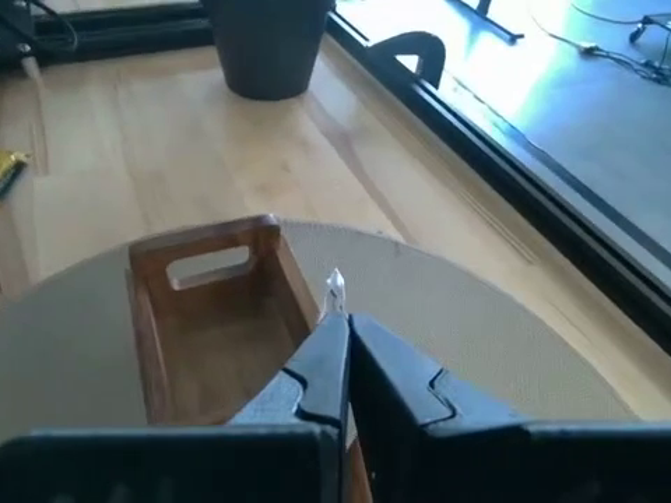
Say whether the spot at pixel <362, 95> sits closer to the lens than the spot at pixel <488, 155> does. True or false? False
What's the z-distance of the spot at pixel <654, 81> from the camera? ~2598 mm
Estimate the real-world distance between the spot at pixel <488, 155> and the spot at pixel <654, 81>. ~2914 mm
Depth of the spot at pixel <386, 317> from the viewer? ~266 mm
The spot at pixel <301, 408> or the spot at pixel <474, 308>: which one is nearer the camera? The spot at pixel <301, 408>
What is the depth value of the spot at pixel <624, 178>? ~1975 mm
